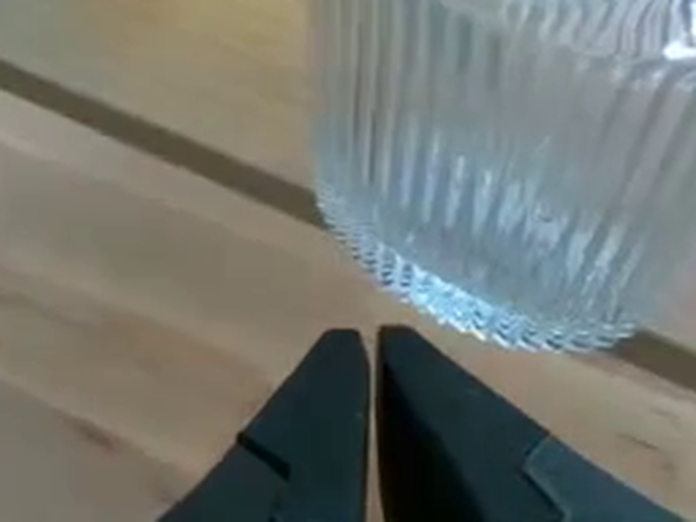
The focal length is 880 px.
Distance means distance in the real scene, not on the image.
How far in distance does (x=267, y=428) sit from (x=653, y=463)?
0.250 m

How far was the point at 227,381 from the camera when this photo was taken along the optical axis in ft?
1.014

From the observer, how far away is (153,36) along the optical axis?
0.194 metres

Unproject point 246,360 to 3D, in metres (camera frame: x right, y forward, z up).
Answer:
(-0.037, 0.313, -0.035)

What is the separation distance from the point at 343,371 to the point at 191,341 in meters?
0.233

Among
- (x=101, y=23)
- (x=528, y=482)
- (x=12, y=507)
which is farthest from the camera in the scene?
(x=12, y=507)

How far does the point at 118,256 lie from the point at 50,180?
0.050 meters

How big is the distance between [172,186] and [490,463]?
0.298 m

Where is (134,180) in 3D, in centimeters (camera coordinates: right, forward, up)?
(-8.8, 35.6, 3.3)

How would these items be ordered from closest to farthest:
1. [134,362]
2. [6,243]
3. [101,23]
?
[101,23]
[134,362]
[6,243]

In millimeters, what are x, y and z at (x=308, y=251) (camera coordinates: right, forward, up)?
(-16, 339, 4)

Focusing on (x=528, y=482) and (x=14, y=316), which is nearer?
(x=528, y=482)

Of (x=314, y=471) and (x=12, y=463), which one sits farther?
(x=12, y=463)

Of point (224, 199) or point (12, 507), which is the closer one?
point (12, 507)

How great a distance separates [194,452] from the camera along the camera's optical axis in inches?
11.59

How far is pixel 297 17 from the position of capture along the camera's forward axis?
19.8cm

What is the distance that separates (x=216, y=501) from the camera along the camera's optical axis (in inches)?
2.54

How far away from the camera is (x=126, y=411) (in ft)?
0.988

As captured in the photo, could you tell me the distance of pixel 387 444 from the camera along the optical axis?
0.087m

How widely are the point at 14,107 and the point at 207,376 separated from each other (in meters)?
0.160

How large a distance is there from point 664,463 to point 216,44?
20.4cm

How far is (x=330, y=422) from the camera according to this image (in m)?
0.079

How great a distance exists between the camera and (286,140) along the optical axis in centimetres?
17.9
